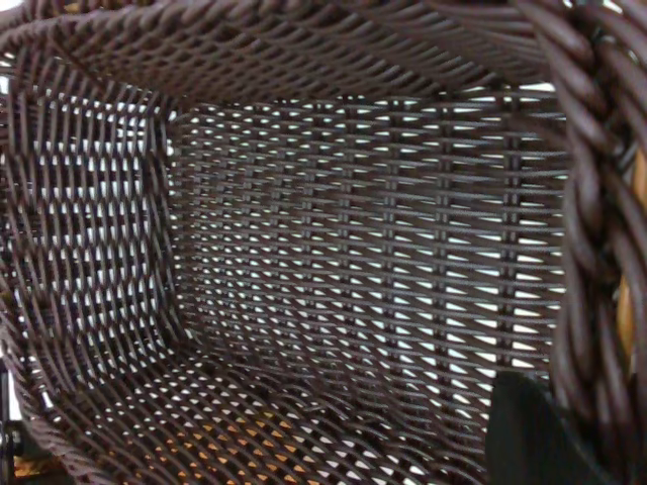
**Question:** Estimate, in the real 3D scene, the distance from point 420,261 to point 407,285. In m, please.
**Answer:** Estimated: 0.013 m.

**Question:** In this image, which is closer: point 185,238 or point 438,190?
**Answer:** Should be point 438,190.

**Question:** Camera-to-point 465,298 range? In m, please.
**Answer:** About 0.269 m.

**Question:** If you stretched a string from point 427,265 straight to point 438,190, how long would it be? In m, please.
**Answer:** 0.034 m or so.

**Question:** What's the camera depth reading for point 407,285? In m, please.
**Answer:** About 0.286 m.

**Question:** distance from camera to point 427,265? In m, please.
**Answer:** I'd say 0.280 m.

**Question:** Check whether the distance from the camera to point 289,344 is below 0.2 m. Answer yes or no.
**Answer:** No

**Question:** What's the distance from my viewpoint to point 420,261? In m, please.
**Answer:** Roughly 0.283 m from the viewpoint.

